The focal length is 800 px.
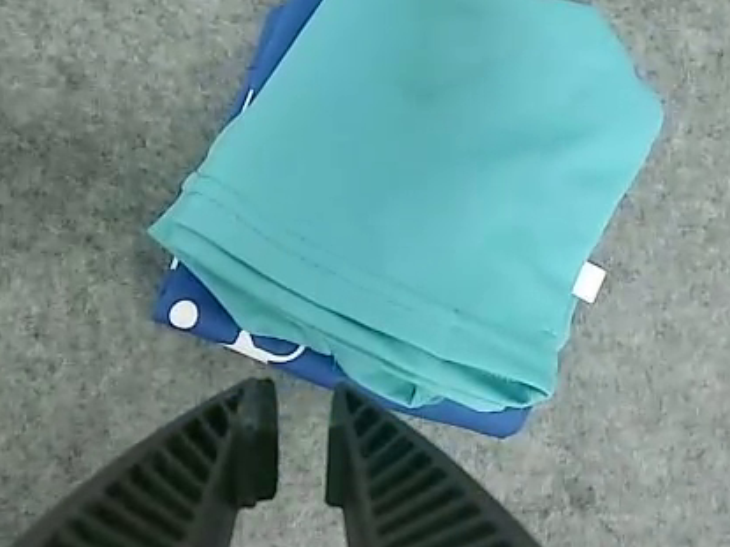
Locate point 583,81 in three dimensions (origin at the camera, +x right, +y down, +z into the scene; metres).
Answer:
(0.080, -0.071, 0.302)

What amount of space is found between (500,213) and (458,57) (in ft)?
0.193

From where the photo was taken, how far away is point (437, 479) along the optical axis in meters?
0.108

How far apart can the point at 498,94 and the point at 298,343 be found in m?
0.116

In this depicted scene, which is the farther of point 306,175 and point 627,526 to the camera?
point 627,526

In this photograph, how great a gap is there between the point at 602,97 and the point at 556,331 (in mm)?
90

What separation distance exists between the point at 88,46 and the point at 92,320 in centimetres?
9.9

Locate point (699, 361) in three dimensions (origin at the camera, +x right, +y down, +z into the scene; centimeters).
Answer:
(15.1, 4.0, 37.5)

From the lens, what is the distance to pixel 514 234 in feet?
0.956

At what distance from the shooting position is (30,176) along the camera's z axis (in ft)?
0.896

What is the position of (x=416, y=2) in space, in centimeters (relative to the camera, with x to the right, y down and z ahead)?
(1.8, -9.7, 28.9)

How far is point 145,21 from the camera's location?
11.32 inches

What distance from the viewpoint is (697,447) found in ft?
1.227

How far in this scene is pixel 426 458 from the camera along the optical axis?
11.3 cm

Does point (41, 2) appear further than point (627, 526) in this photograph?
No

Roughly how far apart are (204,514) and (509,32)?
23.9 centimetres

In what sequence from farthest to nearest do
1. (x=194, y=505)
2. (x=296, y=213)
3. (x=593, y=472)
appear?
1. (x=593, y=472)
2. (x=296, y=213)
3. (x=194, y=505)

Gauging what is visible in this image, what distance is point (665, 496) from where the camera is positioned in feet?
1.208

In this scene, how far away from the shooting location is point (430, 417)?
0.309 meters

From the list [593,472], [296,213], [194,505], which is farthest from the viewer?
[593,472]

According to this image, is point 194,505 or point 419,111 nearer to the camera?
point 194,505

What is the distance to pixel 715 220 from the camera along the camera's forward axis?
0.379 meters

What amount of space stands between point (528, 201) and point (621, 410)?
0.122 meters
